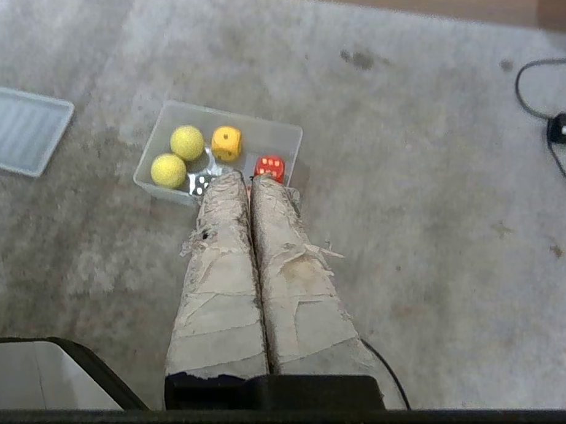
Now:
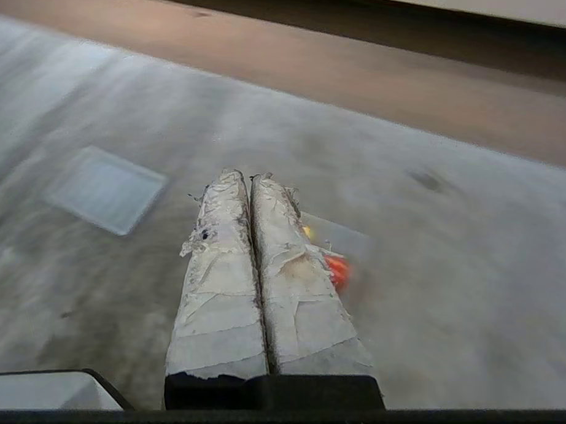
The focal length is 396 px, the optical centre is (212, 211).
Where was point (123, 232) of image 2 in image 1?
[36, 173]
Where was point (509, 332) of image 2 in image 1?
[448, 202]
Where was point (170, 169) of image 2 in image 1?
[77, 93]
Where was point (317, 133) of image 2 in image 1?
[235, 25]
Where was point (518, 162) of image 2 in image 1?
[448, 25]
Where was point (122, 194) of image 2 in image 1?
[27, 130]
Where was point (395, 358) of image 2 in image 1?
[341, 249]
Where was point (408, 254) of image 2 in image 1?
[344, 142]
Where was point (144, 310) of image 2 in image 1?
[74, 251]
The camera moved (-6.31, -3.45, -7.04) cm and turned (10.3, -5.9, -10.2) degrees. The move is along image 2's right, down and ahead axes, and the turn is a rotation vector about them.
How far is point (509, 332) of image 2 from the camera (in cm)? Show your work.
In image 1: (448, 202)
Lens distortion: small
With the camera's turn undone = (448, 202) rotated by (-10.3, 5.9, 10.2) degrees = (504, 326)
Disparity in y = 326 − 332 = -6 px, too small to triangulate
Depth by eye ≈ 70.9 cm
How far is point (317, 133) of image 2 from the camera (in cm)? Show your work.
In image 1: (235, 25)
Lens distortion: small
With the camera's turn undone = (235, 25) rotated by (-10.3, 5.9, 10.2) degrees = (298, 114)
Disparity in x = 298 − 317 = -19 px
Pixels from centre = 298 − 212 = 86 px
Depth = (focal length × move right − pixels from centre × move ahead) ÷ disparity = (396 × (-6.31) − 86 × (-7.04)) ÷ (-19) = (-2498.76 − (-605.44)) ÷ (-19) = -1893.32 ÷ (-19) = 99.6 cm
